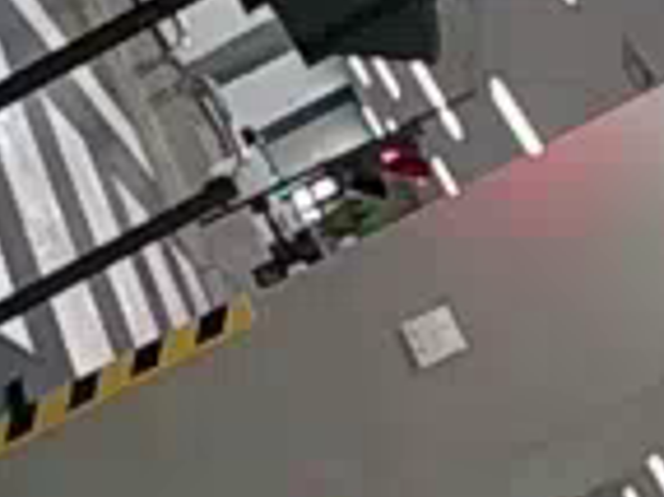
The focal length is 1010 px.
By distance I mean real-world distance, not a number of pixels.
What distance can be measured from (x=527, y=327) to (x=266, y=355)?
2.118 feet

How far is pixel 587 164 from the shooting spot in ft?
8.356

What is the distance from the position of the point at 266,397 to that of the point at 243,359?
0.397 feet

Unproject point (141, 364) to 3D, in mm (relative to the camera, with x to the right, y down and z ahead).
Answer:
(-497, 306, 2607)

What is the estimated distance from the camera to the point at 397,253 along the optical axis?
2.571 metres

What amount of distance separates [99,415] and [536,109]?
483.9cm

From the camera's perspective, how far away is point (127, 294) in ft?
16.469

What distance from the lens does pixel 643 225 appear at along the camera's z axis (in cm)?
244.3

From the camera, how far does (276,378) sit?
2.495 metres

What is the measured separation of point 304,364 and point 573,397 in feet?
2.152

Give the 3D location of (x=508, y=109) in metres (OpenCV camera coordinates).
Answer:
(1.247, -0.974, 7.306)

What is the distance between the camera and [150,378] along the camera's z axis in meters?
2.580

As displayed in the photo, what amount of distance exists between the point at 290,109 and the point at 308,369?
8316 millimetres

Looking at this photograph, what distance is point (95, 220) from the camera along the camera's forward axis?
524.4 centimetres

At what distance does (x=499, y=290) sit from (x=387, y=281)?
0.280m

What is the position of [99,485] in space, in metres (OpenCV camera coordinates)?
(-0.584, 0.597, 2.481)

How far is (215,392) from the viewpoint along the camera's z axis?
2.518 meters

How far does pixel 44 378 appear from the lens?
3.346 m
